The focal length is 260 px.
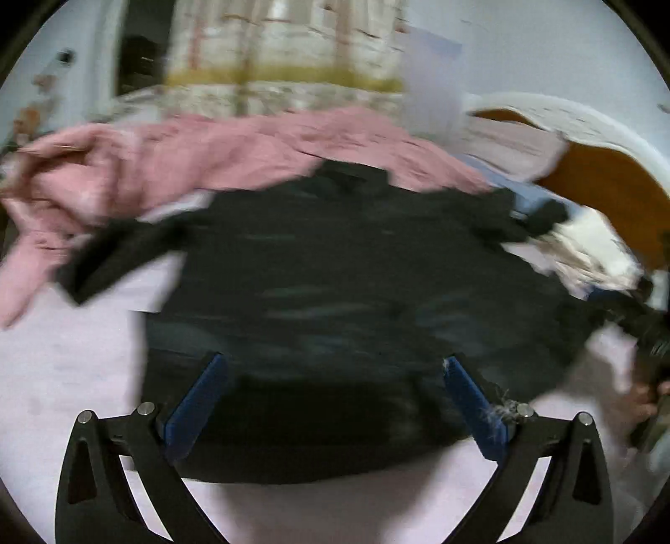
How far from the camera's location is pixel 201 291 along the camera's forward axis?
0.780ft

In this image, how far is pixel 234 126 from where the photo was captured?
0.550 metres

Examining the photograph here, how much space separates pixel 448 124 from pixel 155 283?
5.462 feet

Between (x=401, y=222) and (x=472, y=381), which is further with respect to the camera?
(x=401, y=222)

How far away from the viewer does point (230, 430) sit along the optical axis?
0.131m

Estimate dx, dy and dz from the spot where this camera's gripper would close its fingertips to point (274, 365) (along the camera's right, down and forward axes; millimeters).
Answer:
(-41, 27, 42)

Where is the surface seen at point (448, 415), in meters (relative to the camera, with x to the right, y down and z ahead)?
(0.078, 0.092, 0.143)

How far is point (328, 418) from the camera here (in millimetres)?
142

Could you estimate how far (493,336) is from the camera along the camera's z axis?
19.9cm

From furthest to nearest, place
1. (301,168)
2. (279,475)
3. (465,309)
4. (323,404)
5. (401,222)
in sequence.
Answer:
1. (301,168)
2. (401,222)
3. (465,309)
4. (323,404)
5. (279,475)

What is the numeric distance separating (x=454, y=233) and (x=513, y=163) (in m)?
0.651

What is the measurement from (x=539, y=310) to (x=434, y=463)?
0.234 m

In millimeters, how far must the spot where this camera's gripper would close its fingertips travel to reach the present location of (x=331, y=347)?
58

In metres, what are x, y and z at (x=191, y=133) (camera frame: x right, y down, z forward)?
(-0.345, -0.357, 0.487)

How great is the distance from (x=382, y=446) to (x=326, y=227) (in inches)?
11.59

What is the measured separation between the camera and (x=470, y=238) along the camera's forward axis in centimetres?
39.5

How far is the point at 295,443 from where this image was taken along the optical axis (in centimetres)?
12.8

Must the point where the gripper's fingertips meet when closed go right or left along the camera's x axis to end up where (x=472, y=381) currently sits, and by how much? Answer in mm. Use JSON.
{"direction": "right", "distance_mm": 52}

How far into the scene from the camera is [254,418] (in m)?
0.140

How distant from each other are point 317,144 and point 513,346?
67.0cm

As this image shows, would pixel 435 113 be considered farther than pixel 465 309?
Yes

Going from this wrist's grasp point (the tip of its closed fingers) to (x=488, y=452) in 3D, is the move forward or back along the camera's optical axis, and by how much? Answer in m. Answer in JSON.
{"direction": "back", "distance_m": 0.076}

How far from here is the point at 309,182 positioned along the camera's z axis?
49.1 centimetres

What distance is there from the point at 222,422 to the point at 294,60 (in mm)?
1246

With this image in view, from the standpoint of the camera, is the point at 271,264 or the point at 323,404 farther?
the point at 271,264

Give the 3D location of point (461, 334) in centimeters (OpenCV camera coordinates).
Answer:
(11.2, 4.8, 20.0)

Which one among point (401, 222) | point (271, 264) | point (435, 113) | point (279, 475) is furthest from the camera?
point (435, 113)
